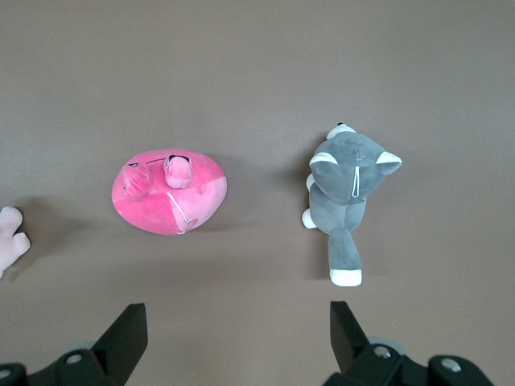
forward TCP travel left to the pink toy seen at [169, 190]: 301 mm
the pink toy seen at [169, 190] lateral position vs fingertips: 119 mm left
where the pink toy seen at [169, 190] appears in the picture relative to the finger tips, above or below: above
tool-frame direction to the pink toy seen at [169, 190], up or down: up
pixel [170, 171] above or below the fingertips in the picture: above
